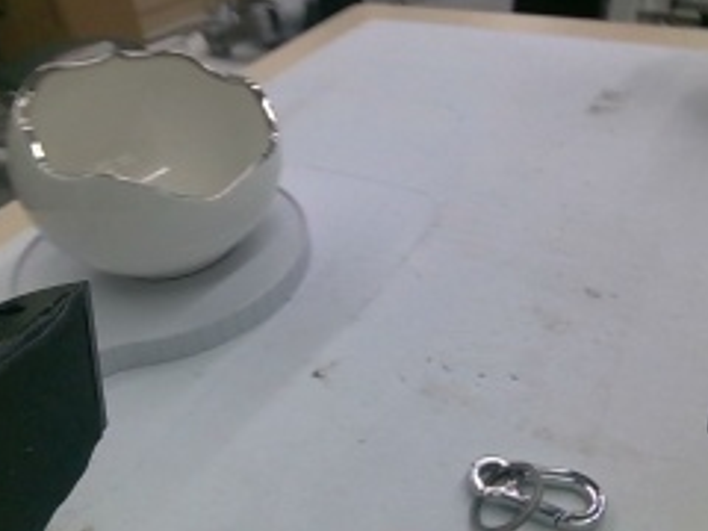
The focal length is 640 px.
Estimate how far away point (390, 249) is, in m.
0.370
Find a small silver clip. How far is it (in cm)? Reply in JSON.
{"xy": [508, 485], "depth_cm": 23.9}
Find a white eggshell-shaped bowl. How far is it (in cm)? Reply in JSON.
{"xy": [146, 154], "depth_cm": 37.3}
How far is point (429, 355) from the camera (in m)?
0.300
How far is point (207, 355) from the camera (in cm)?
30.9
